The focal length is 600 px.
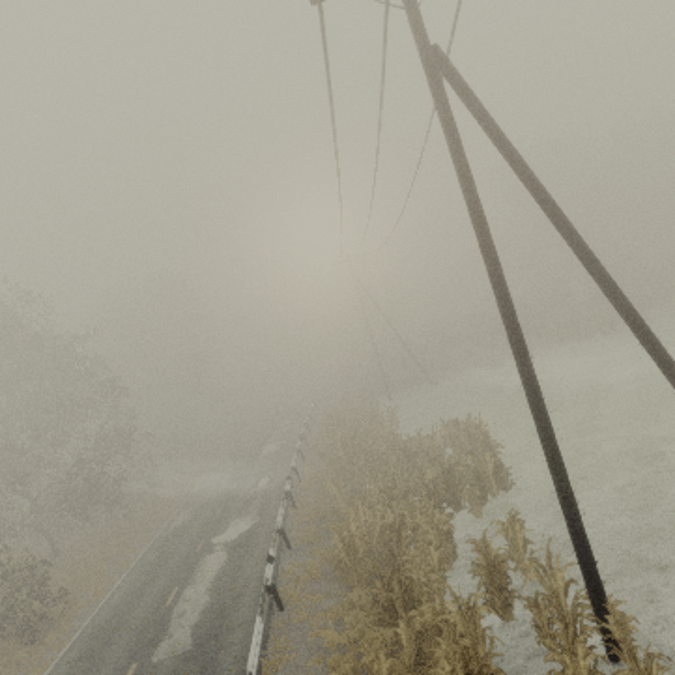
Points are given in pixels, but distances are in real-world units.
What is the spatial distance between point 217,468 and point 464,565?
3142cm

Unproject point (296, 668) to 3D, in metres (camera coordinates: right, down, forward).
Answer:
(-0.95, 7.63, 12.98)

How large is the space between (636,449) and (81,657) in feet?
63.4

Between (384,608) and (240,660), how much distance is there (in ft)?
13.1

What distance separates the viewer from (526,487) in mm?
20433

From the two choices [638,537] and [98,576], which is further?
[98,576]

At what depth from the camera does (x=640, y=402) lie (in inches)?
1006

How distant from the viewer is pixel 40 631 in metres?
21.0

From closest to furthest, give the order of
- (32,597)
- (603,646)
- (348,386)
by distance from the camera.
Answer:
(603,646) → (32,597) → (348,386)

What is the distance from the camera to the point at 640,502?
53.5 ft

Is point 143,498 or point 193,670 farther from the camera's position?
point 143,498

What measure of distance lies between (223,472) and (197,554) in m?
18.1

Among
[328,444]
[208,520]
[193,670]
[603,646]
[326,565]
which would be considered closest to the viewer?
[603,646]

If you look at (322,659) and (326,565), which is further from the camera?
(326,565)

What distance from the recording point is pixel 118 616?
19765 millimetres

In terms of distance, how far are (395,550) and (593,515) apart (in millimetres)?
5731

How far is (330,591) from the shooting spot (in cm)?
1644

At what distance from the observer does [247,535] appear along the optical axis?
78.6 ft
